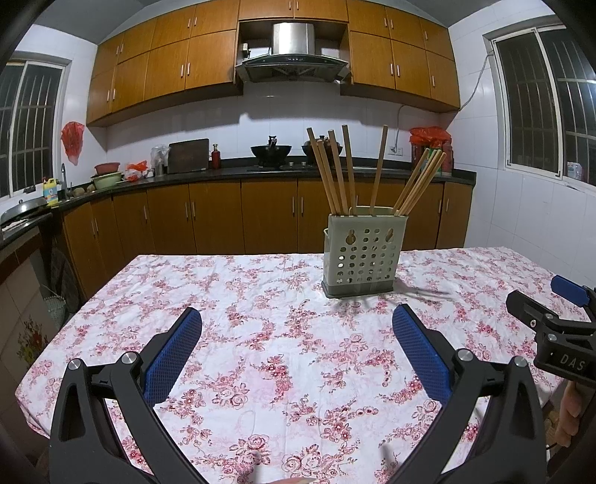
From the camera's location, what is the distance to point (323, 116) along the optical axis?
73.90 inches

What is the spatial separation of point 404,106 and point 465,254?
200.5cm

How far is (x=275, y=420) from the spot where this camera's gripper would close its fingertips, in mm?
149

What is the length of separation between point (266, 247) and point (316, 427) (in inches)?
59.69

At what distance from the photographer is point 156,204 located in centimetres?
148.6

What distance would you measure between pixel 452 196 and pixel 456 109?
36.79 inches

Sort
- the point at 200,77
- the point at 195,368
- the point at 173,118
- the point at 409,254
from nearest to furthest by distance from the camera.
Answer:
1. the point at 195,368
2. the point at 409,254
3. the point at 200,77
4. the point at 173,118

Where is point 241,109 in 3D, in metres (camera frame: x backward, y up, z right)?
(-1.811, 1.208, -0.504)

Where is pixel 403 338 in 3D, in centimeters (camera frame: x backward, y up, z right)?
(-9.6, -4.7, 5.2)

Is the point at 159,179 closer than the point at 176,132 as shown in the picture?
Yes

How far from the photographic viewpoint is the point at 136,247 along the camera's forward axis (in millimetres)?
1581

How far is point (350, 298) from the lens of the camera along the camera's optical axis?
38.5cm

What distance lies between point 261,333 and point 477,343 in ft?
1.07

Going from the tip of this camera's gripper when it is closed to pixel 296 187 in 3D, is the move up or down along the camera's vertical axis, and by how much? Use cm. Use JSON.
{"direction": "up", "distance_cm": 40.3}

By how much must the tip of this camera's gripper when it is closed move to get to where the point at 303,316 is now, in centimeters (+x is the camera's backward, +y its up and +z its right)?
(-21.0, -7.9, 1.0)

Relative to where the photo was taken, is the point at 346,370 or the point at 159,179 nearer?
the point at 346,370

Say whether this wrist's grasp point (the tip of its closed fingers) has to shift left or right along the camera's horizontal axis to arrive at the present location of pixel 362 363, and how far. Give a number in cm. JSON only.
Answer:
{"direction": "right", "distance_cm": 8.0}

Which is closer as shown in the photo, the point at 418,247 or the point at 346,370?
the point at 346,370

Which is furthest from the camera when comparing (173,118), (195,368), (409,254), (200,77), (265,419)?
(173,118)

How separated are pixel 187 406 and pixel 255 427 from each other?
0.250 feet

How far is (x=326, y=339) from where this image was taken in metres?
0.29

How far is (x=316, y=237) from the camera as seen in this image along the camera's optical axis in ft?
5.43

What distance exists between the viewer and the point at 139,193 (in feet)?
4.73

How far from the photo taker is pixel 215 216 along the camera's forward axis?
1.55 m

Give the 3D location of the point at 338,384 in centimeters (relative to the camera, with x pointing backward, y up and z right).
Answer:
(-21.9, -15.9, 4.6)

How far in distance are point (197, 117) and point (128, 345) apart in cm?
216.0

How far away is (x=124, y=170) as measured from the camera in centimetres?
182.8
